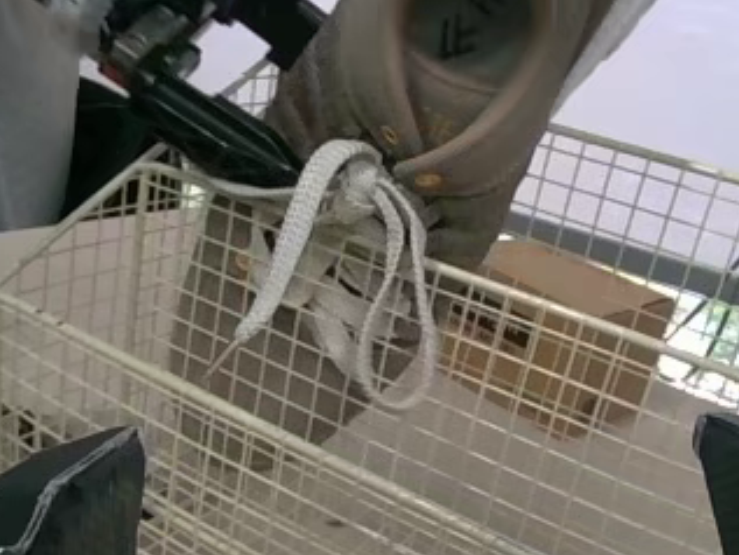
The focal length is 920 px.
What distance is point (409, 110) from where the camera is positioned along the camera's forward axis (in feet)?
0.916

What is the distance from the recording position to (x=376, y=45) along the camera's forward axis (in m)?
0.275

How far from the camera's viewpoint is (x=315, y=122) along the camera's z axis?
30.2cm

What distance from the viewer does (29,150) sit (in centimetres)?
85.8

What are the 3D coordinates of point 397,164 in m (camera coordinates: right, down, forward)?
(0.008, -0.034, 0.284)

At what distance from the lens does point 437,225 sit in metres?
0.297

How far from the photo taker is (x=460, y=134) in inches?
11.01

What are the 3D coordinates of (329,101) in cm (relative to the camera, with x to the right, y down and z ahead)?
(-1.3, -5.5, 29.4)

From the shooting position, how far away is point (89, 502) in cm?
8.3

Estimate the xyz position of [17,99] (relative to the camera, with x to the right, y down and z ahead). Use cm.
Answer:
(-32.7, -16.4, 84.9)

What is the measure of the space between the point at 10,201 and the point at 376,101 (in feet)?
2.179

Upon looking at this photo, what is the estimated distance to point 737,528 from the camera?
0.092 metres

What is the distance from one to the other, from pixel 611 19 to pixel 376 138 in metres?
0.076

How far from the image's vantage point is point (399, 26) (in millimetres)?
274
